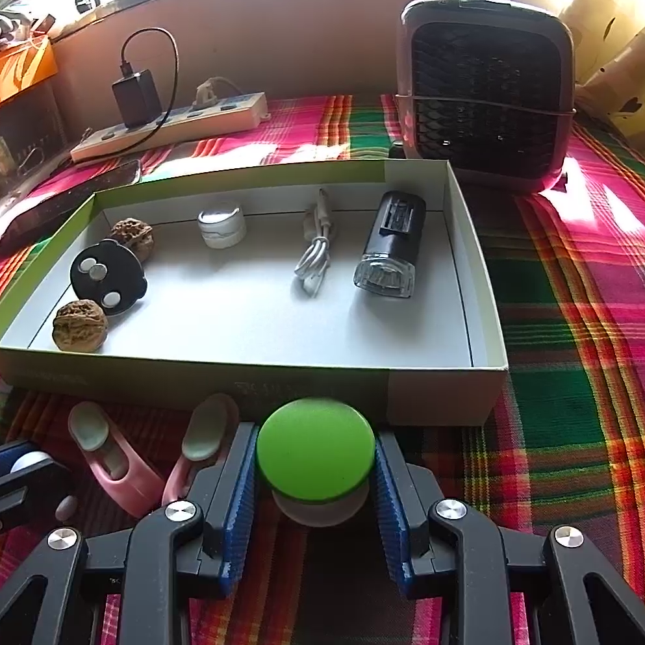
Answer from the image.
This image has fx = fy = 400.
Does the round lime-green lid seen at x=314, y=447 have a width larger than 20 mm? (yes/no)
yes
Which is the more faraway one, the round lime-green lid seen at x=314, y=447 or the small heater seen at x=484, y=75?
Looks like the small heater.
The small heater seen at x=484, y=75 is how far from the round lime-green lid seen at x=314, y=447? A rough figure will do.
Approximately 22 cm.
